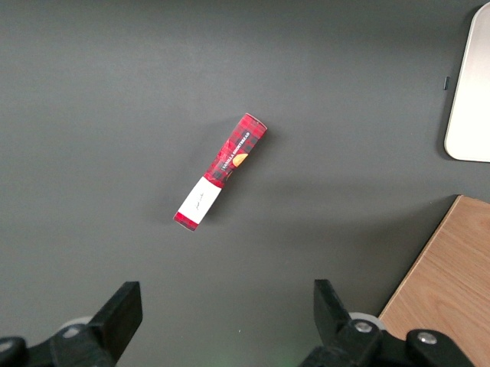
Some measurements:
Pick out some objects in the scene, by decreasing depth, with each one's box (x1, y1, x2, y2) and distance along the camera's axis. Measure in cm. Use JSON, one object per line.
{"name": "white tray", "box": [445, 3, 490, 162], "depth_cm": 54.7}
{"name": "brown wooden board", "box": [380, 196, 490, 366], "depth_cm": 51.4}
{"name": "red snack packet", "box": [174, 114, 267, 231], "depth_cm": 46.2}

